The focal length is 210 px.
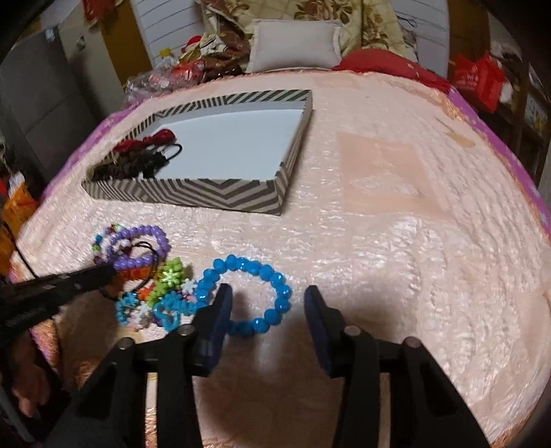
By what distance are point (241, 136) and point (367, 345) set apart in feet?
0.885

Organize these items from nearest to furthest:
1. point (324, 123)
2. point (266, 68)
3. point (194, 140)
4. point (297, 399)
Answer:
point (297, 399)
point (324, 123)
point (194, 140)
point (266, 68)

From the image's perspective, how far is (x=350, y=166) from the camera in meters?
0.195

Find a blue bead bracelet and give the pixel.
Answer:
(255, 293)

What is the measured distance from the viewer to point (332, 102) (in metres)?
0.308

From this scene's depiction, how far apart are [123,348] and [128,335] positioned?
0.091 metres

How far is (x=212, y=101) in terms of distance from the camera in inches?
12.28

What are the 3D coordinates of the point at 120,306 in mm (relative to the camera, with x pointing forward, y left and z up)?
(129, 114, -55)

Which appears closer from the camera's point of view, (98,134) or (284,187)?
(284,187)

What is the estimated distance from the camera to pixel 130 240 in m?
0.187

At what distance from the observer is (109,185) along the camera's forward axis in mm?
207

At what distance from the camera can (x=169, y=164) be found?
25.5 cm

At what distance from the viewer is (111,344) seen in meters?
0.123

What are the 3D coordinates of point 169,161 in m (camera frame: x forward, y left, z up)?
(0.261, 0.135, 0.104)

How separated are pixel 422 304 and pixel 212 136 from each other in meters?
0.312

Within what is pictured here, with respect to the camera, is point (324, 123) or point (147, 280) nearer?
point (147, 280)

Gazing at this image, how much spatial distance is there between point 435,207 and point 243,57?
3.171ft

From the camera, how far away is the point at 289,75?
460mm

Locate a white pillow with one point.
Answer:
(296, 43)
